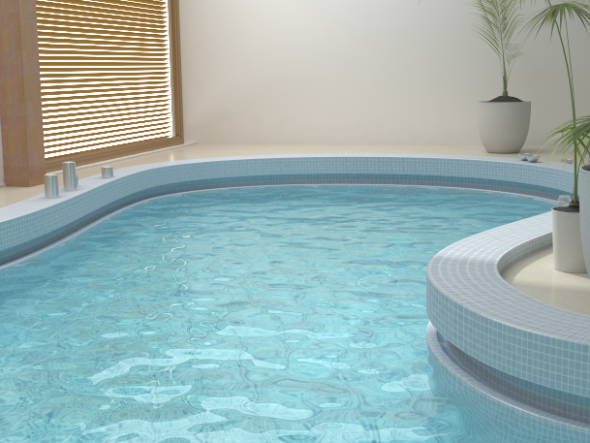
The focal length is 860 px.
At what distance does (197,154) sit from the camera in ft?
37.8

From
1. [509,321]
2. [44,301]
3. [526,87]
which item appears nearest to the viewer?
[509,321]

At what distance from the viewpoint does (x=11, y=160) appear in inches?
334

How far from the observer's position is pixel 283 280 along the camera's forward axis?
5.60 m

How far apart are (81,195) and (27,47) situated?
1.92 meters

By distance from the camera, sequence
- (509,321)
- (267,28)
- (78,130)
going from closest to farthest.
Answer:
(509,321) < (78,130) < (267,28)

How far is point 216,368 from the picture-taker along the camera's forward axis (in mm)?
3965

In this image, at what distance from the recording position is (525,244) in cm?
502

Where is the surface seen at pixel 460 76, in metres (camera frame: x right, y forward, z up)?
(2.29, 11.94, 2.02)

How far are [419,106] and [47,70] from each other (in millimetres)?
5154

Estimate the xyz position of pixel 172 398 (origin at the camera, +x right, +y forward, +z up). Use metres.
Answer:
(-0.51, 3.61, -0.74)

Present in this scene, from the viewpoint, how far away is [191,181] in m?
9.87

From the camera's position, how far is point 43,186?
27.9 feet

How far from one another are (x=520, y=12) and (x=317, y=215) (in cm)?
528

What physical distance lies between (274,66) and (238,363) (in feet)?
30.0

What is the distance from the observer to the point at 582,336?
328cm

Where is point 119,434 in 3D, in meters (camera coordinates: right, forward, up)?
(-0.67, 3.26, -0.81)

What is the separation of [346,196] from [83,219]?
2.91m

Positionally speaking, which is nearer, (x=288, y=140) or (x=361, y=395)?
(x=361, y=395)

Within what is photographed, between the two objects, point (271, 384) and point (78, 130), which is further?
point (78, 130)

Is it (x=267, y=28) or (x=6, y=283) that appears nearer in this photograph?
(x=6, y=283)

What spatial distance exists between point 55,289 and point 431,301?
8.33 ft

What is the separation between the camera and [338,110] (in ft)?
41.1
